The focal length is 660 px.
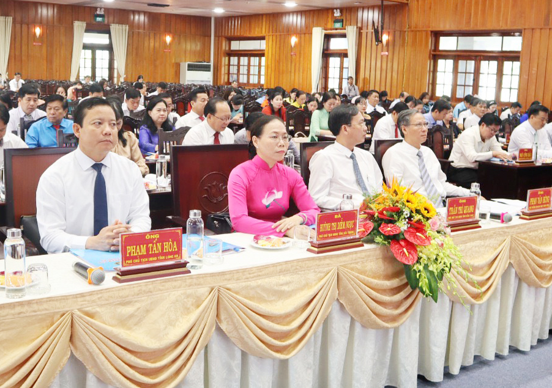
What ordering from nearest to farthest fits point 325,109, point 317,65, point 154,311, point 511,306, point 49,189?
point 154,311, point 49,189, point 511,306, point 325,109, point 317,65

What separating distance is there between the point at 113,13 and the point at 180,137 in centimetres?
1417

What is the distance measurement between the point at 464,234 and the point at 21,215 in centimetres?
222

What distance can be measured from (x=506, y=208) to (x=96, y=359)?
2.46m

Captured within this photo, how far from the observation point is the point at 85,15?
60.2ft

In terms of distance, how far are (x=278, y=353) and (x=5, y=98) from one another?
601cm

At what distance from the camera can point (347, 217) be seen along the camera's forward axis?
2.72 metres

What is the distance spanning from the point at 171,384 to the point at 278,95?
7.10m

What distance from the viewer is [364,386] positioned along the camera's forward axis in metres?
2.84

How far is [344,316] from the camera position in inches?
107

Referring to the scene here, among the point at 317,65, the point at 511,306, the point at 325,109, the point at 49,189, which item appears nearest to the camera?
the point at 49,189

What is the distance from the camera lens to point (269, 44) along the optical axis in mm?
17855

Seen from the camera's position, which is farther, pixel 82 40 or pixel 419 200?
pixel 82 40

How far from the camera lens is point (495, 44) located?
12.3 metres

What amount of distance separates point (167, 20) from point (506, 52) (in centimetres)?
1095

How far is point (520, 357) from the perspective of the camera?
3.52 m

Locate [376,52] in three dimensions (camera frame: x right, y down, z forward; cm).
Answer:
(222, -314, 1462)

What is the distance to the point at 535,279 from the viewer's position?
340 cm

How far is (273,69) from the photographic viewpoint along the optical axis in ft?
58.5

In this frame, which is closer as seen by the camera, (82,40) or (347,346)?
(347,346)

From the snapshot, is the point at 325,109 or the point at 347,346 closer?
the point at 347,346

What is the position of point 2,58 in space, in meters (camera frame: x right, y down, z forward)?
(-7.15, -3.55, 17.09)

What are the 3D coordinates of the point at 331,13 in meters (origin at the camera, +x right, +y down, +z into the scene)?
(1.33, -4.34, 15.77)
